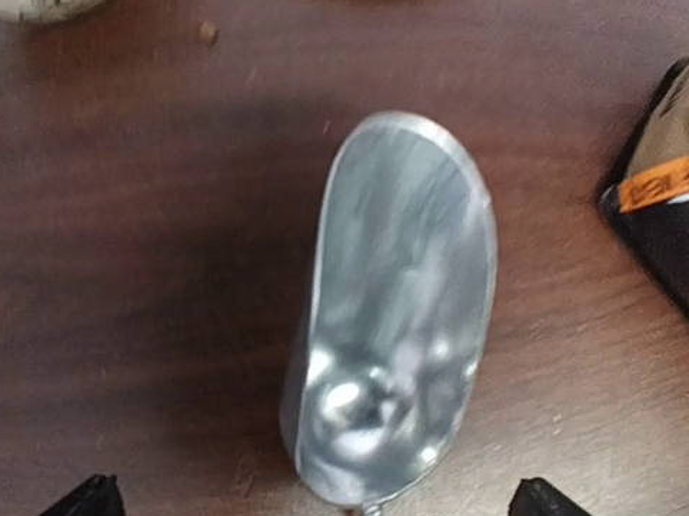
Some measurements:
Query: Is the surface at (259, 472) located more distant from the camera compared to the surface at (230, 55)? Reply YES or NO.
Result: NO
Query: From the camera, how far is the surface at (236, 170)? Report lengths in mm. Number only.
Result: 183
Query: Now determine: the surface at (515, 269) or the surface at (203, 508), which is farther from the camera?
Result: surface at (515, 269)
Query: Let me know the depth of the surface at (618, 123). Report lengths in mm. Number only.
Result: 209
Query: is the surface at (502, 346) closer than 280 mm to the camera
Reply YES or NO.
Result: YES
